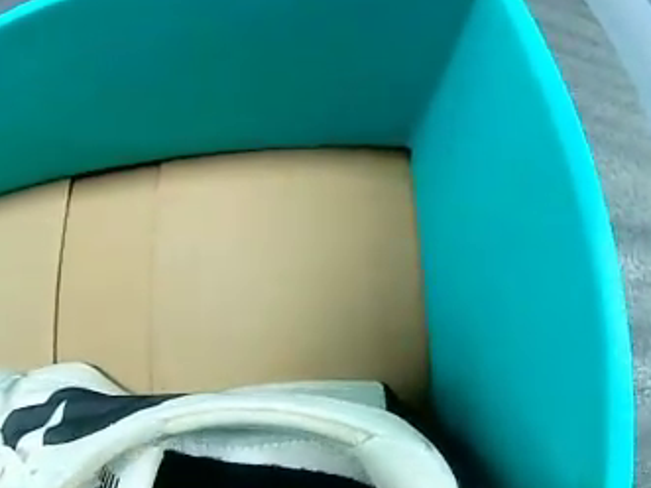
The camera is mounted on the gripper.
measured depth of the surface at (16, 132): 18 centimeters.
3D dist the surface at (579, 254) to the surface at (268, 329): 15 centimeters.
distance camera to the surface at (579, 254): 9 centimeters.
the surface at (400, 213) distance from lens: 23 centimeters.
the surface at (311, 463) depth (from camera): 11 centimeters.
estimated depth of the surface at (598, 103): 29 centimeters.
